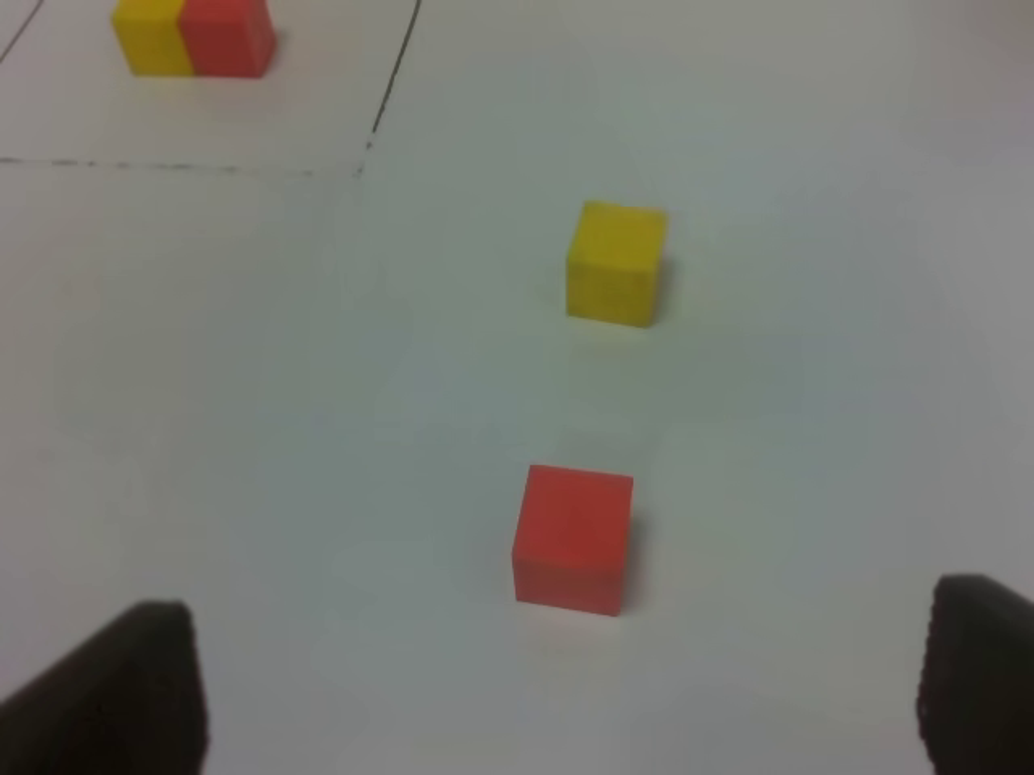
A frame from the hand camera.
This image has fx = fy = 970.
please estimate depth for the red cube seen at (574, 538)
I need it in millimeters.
357 millimeters
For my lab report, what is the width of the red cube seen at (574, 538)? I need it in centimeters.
4.1 centimeters
